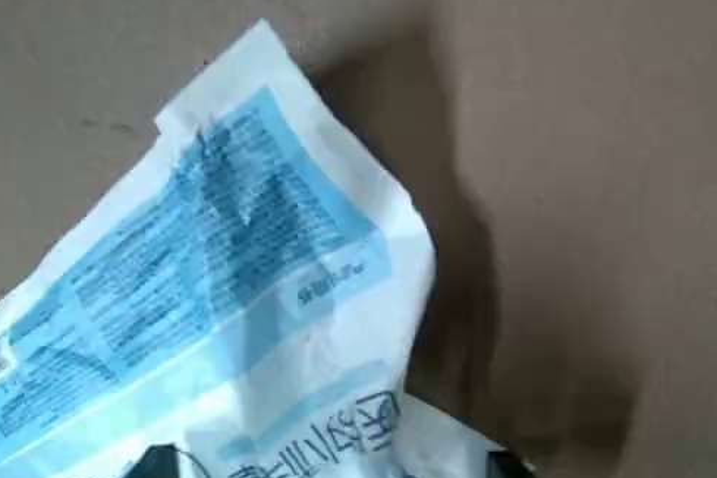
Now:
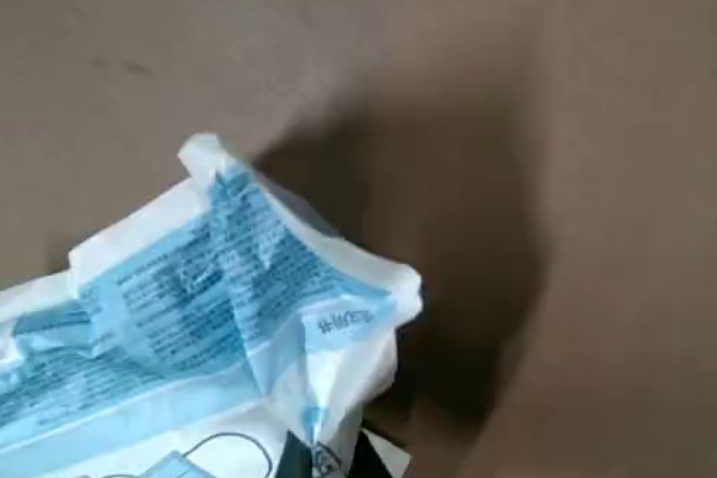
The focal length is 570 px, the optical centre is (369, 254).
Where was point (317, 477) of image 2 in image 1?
moved
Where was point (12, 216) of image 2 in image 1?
[0, 268]
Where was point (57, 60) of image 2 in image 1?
[47, 120]
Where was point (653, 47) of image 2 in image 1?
[607, 111]
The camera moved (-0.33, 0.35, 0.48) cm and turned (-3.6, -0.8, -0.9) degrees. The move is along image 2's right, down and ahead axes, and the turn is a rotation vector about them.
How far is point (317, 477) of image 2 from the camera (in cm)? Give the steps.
Same point in image 1: it moved, so can't triangulate
Estimated depth ≈ 12.5 cm
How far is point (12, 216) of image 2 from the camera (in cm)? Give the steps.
Same point in image 1: (0, 268)
Lens distortion: small
Corrected for the turn = (0, 268) rotated by (3.6, 0.8, 0.9) degrees = (11, 227)
Shift in y = 227 − 216 = 11 px
Pixels from centre = 227 − 254 = -27 px
Depth = (focal length × move down − pixels from centre × move ahead) / shift = (570 × 0.35 − (-27) × 0.48) / 11 = (199.5 − (-12.96)) / 11 = 212.46 / 11 = 19.3 cm
